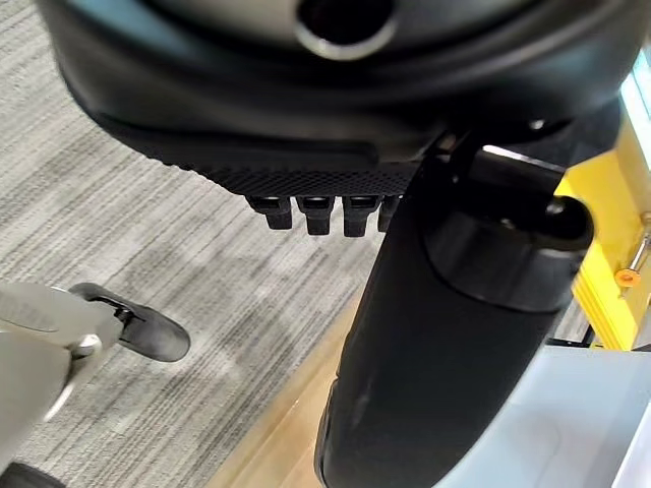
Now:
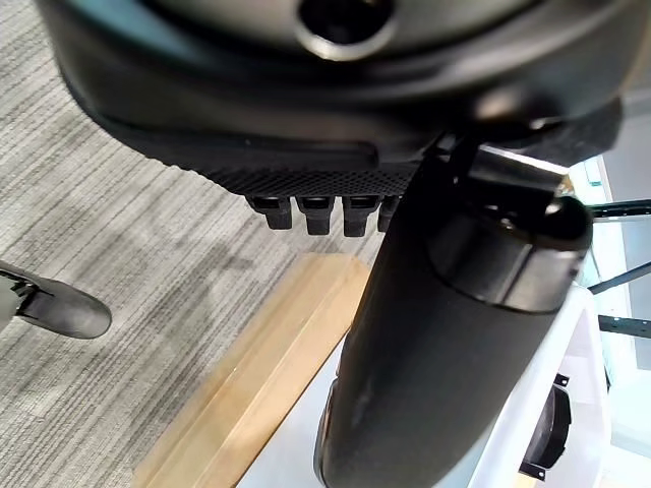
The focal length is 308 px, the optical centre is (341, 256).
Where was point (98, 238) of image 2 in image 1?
[183, 268]
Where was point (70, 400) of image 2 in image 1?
[148, 419]
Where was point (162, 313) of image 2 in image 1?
[233, 340]
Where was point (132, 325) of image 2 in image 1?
[207, 350]
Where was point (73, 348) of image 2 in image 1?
[155, 370]
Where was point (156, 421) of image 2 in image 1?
[220, 446]
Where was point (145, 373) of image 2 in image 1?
[214, 398]
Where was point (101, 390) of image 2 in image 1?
[174, 412]
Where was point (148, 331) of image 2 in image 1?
[220, 357]
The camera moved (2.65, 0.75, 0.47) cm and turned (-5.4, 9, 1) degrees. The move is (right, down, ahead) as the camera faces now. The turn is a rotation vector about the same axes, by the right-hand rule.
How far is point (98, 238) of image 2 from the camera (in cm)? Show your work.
Same point in image 1: (183, 268)
Lens distortion: small
With the camera's turn undone = (183, 268) rotated by (5.4, -9, -1) degrees = (116, 242)
Shift in x = 116 - 98 = 18 px
Pixels from centre = 116 - 341 = -225 px
Depth = (focal length · move right - pixels from centre · move ahead) / shift = (308 · 2.65 - (-225) · 0.47) / 18 = (816.2 - (-105.75)) / 18 = 921.95 / 18 = 51.2 cm
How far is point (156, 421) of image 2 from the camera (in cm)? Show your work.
Same point in image 1: (220, 446)
Lens distortion: small
With the camera's turn undone = (220, 446) rotated by (5.4, -9, -1) degrees = (172, 423)
Shift in x = 172 - 156 = 16 px
Pixels from centre = 172 - 341 = -169 px
Depth = (focal length · move right - pixels from centre · move ahead) / shift = (308 · 2.65 - (-169) · 0.47) / 16 = (816.2 - (-79.43)) / 16 = 895.63 / 16 = 56.0 cm
